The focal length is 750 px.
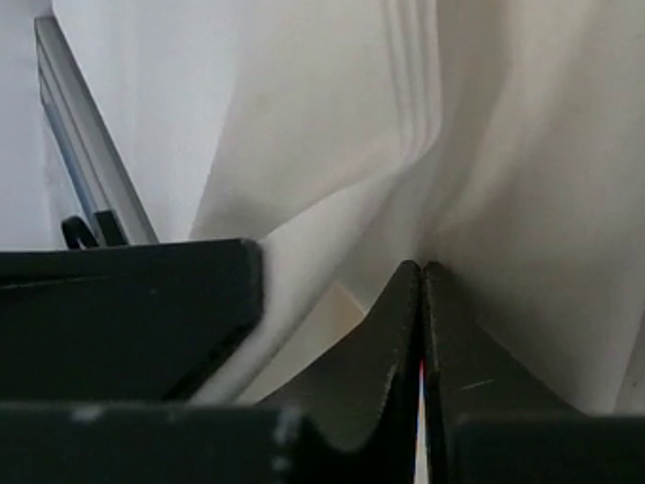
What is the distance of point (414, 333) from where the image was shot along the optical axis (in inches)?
4.42

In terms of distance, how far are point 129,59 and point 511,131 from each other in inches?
11.34

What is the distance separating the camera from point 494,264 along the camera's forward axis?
5.42 inches

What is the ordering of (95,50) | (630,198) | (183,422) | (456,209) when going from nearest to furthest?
(183,422) → (630,198) → (456,209) → (95,50)

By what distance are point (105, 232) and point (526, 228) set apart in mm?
373

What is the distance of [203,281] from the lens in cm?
10.9

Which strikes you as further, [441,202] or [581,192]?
[441,202]

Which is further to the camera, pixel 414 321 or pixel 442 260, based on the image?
pixel 442 260

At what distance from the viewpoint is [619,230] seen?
4.35 inches

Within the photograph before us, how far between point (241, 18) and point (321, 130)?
0.11 metres

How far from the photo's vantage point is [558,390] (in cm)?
13.2

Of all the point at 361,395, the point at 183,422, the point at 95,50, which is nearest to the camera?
the point at 183,422

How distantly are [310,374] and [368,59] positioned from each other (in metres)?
0.07

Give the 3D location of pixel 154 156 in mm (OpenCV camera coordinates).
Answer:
(-79, -42, 370)

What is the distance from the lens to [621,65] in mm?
103

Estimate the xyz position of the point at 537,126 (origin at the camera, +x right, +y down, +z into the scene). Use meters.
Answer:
(0.036, -0.019, 0.120)

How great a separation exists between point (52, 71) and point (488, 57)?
0.51 m

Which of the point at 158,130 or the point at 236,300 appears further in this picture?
the point at 158,130

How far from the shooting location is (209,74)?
0.899ft

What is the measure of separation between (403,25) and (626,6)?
0.05 metres

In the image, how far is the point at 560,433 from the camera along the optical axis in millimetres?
34

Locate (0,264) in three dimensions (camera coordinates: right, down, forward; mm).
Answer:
(-45, 3, 113)

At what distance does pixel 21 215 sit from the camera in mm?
726
